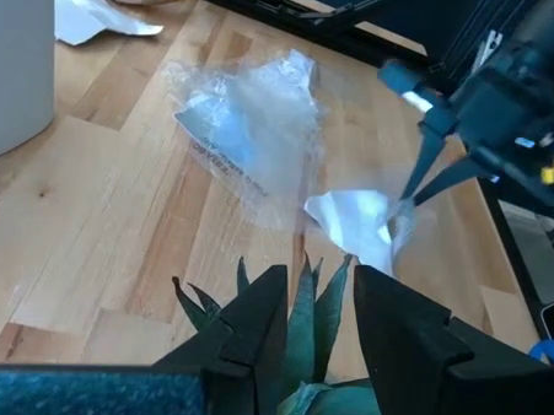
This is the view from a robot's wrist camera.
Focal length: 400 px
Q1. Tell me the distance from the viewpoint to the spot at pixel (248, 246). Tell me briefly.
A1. 309 mm or so.

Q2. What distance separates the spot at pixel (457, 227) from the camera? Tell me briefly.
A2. Around 417 mm.

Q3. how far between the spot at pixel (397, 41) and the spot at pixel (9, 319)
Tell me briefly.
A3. Best guess: 719 mm.

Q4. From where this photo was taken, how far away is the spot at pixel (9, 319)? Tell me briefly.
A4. Approximately 219 mm.

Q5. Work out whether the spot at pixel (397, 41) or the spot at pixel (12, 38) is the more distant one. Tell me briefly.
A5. The farther one is the spot at pixel (397, 41).

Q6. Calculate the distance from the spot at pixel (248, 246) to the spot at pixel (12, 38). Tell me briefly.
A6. Best guess: 205 mm.

